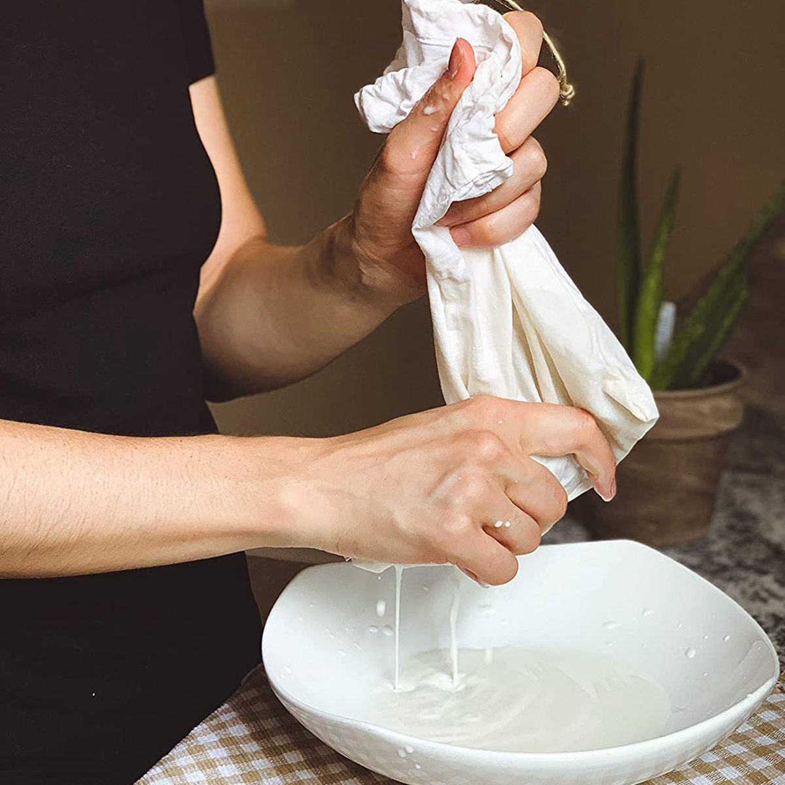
Operator: From end to end, how long is the bowl rim at [568, 755]? Answer in a sentence.
Robot: It's 225 millimeters long.
Operator: Could you tell me how far apart the bowl rim at [568, 755] and the terracotta plant pot at [674, 466] really are? Tell me briefly.
Robot: Estimated: 555 millimeters.
Operator: distance from camera to the terracotta plant pot at [674, 466]? Answer in a sentence.
Robot: It's 1286 millimeters away.
Operator: how long is the terracotta plant pot at [674, 466] actually, not in the image
Tell me briefly.
Robot: Roughly 159 millimeters at its longest.
